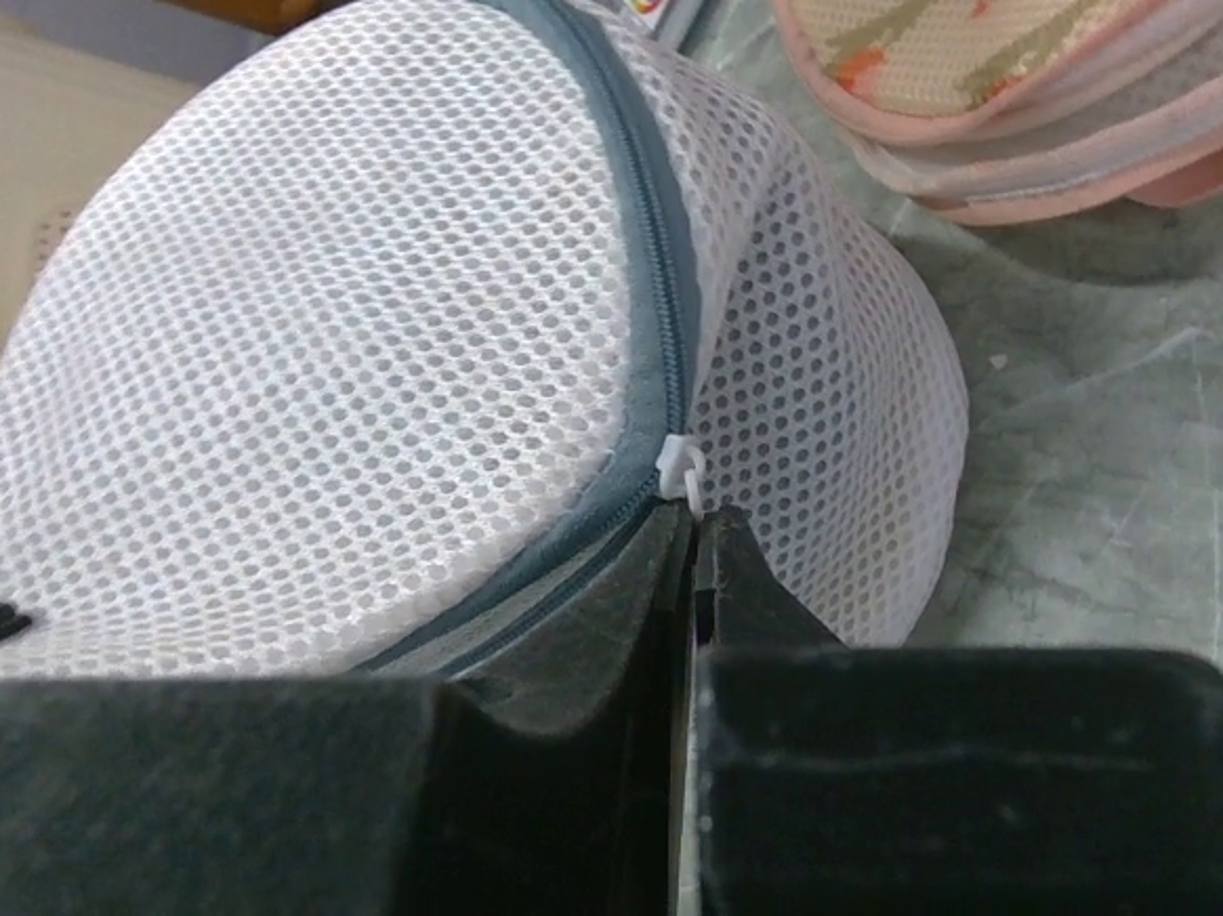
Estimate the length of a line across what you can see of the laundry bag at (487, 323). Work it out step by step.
Real size ≈ 19.4 cm
Edge pixels: (12, 333), (939, 314)
Apparent size = √((939 - 12)² + (333 - 314)²) = 927 px
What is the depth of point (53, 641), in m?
0.148
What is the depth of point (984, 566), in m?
0.222
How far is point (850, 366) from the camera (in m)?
0.177
